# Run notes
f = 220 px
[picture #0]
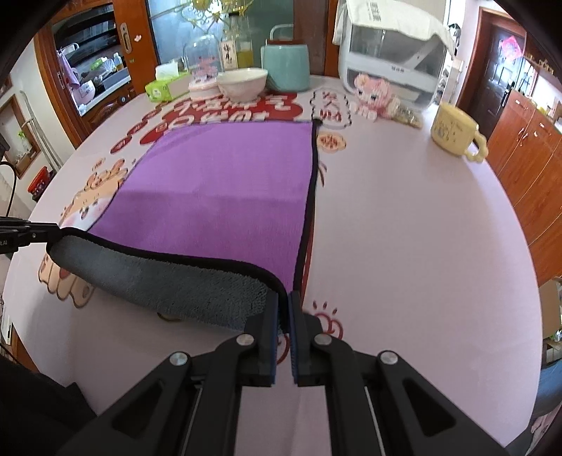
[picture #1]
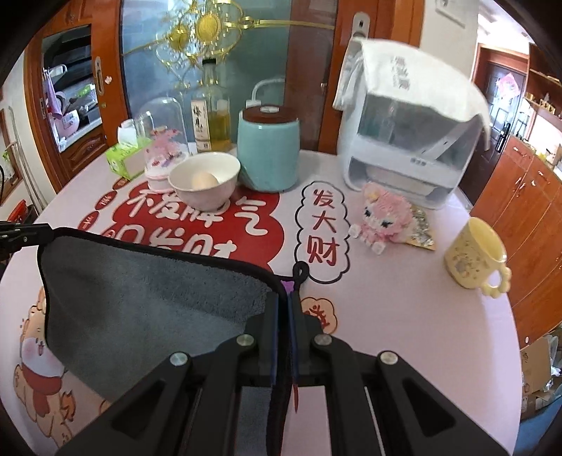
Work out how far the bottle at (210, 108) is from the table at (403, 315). About 51.7 centimeters.
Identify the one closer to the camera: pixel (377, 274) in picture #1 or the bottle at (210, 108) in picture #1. Pixel (377, 274) in picture #1 is the nearer one.
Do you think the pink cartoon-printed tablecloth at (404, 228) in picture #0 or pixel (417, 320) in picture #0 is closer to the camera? Pixel (417, 320) in picture #0, I think.
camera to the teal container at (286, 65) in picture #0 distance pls 35.0 centimeters from the camera.
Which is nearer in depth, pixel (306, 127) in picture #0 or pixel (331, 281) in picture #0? Pixel (331, 281) in picture #0 sits closer.
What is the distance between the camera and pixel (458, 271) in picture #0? Roughly 18.5 centimeters.
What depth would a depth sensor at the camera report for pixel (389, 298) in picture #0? Roughly 17.6 centimeters from the viewpoint.
